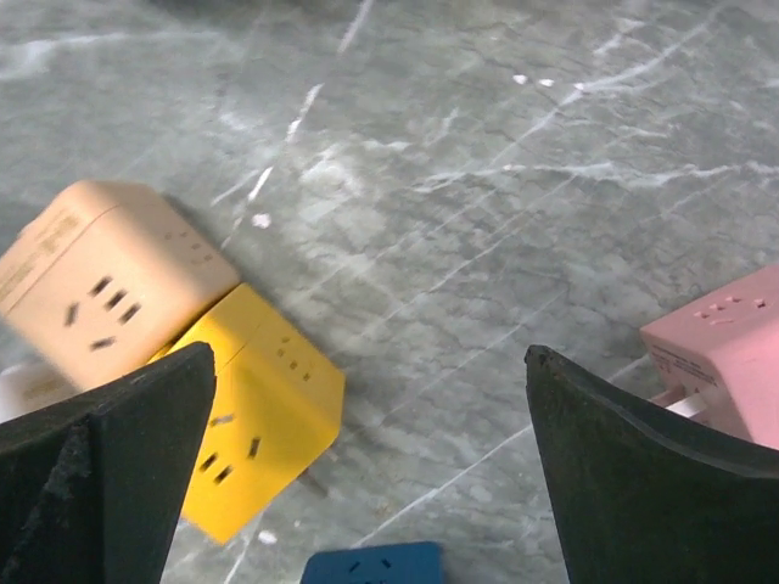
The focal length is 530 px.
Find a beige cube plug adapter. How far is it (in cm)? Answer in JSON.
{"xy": [107, 276], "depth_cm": 17.0}
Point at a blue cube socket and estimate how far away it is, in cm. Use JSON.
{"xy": [405, 562], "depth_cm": 22.1}
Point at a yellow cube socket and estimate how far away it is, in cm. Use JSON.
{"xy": [276, 416], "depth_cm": 17.0}
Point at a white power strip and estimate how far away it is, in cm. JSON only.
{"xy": [28, 388], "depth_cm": 19.2}
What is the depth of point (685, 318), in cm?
20.1
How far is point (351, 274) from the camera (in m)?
0.225
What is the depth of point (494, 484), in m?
0.230
